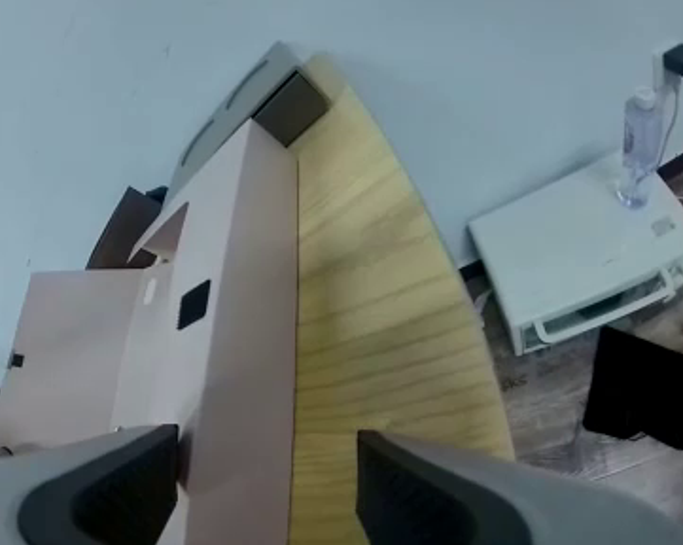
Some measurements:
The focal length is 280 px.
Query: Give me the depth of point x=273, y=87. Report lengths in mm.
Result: around 230 mm
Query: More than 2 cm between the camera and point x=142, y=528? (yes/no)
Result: yes
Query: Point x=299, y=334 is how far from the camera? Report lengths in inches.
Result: around 6.2 in
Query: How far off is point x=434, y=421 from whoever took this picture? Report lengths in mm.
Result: around 100 mm
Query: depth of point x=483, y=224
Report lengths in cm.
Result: around 61.6 cm
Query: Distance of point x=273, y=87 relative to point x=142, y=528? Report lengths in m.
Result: around 0.299 m
